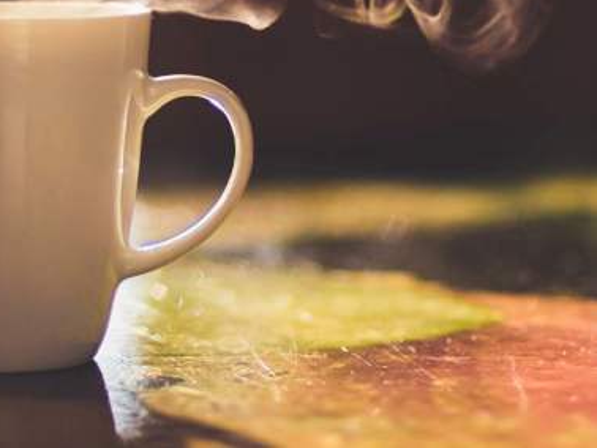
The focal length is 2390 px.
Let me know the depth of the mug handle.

26.6 inches

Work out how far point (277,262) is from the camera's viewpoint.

30.9 inches

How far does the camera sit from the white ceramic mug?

25.5 inches

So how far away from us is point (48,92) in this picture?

25.7 inches

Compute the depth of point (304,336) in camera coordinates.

26.7 inches

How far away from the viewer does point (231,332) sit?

27.0 inches

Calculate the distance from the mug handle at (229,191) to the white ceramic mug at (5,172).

2.7 inches

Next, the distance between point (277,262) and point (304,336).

4.2 inches

